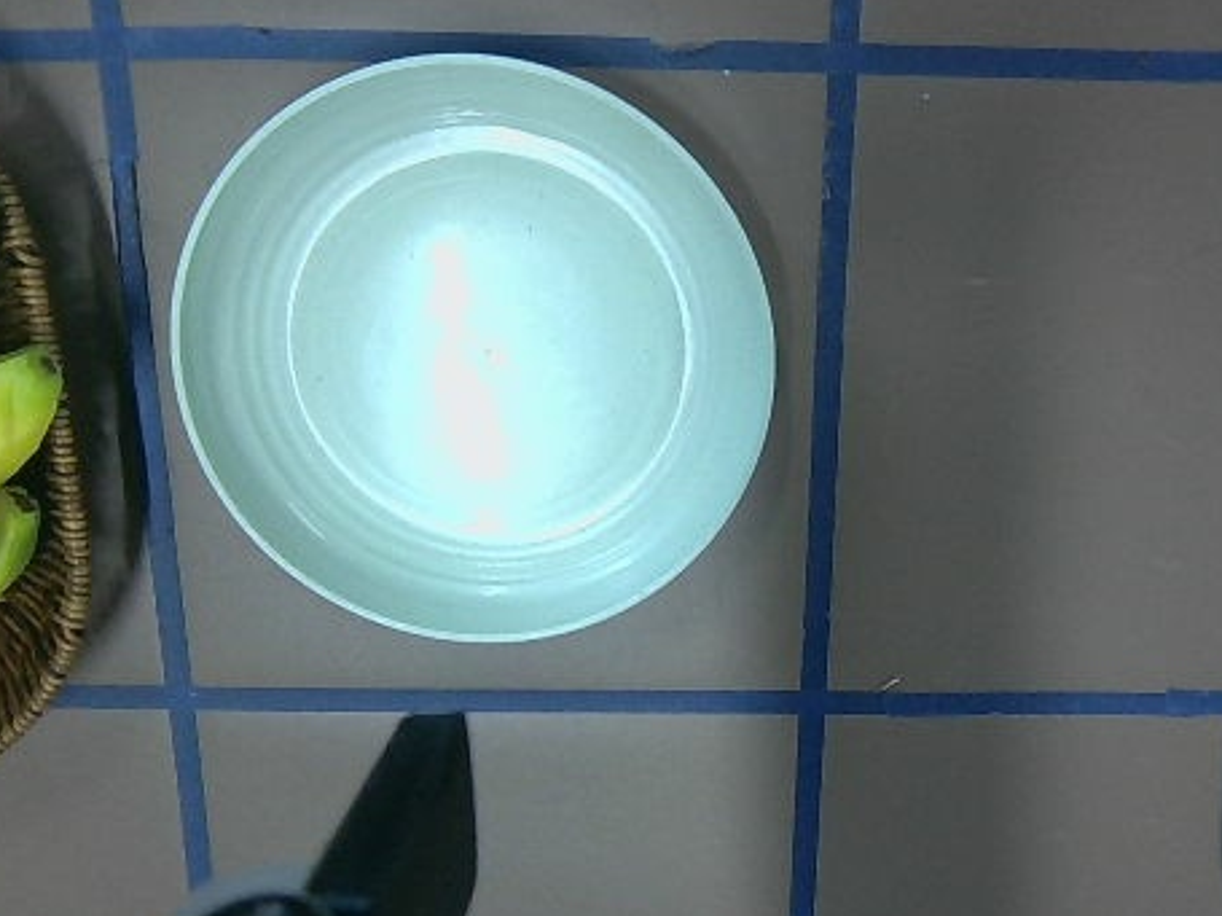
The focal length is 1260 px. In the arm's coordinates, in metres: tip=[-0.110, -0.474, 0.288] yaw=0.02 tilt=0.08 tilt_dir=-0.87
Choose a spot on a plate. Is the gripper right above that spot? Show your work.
Plate: at (471, 315)
Spot straight below the gripper: (771, 336)
Offset right in the picture ~ -0.101 m
Offset up in the picture ~ 0.007 m
Picture right, in the arm's axes = (cos(yaw), sin(yaw)) = (cos(0.02), sin(0.02)) = (1.000, 0.020)
Picture up, in the arm's axes = (-sin(yaw), cos(yaw)) = (-0.020, 1.000)
Move = offset right * picture right + offset up * picture up = -0.101 * (1.000, 0.020) + 0.007 * (-0.020, 1.000) = (-0.101, 0.005) m
New position = tip + move = (-0.110, -0.474) + (-0.101, 0.005) = (-0.211, -0.469) m
Distance to move = sqrt((-0.101)**2 + 0.005**2) = 0.101 m
Lined up (within 0.02 m)? 0.101 >= 0.02, so no
